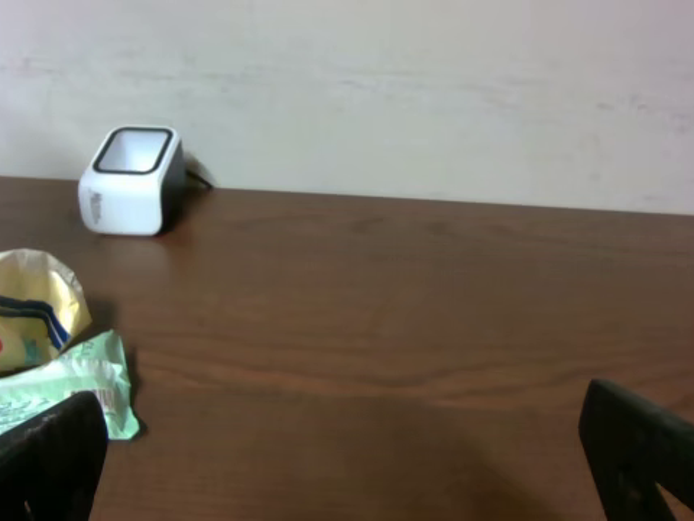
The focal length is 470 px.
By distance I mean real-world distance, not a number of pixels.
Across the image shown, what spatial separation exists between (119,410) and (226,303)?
134 millimetres

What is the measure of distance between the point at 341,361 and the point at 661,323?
27.5 centimetres

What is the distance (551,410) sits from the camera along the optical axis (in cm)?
31.4

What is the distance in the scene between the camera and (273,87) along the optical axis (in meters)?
0.544

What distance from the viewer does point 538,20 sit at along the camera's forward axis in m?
0.496

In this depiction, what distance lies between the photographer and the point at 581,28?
49.8 centimetres

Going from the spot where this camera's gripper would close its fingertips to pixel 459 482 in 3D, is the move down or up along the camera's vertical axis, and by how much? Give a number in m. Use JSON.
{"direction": "down", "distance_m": 0.090}

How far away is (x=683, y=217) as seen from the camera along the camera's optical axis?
587 mm

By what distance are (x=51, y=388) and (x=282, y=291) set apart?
19.3 cm

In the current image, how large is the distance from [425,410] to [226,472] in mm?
130

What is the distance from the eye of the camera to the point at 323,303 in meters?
0.405

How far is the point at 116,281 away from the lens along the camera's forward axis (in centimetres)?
42.1

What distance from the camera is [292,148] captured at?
579 millimetres

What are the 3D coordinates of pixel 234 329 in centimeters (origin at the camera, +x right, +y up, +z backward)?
(-8.9, -5.4, -37.0)

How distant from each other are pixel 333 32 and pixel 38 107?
15.02 inches

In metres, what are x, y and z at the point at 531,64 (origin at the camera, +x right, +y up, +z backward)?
(0.202, 0.215, -0.517)

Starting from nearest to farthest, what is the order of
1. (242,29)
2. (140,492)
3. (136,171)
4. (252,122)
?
(140,492) < (136,171) < (242,29) < (252,122)

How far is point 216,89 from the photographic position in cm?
54.8

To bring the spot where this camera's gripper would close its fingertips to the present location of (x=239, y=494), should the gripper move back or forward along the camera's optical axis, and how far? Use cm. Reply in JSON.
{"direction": "forward", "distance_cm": 15.7}

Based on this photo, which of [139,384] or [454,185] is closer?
[139,384]

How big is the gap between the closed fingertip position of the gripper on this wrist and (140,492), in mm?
210

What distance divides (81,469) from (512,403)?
0.288 metres

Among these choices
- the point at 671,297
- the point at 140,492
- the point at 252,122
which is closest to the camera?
the point at 140,492

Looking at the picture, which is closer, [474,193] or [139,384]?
[139,384]

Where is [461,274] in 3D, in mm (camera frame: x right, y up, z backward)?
(110, -13, -454)

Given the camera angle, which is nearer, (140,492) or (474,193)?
(140,492)

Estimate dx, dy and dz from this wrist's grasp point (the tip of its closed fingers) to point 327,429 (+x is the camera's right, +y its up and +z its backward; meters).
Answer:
(-0.009, -0.071, -0.198)
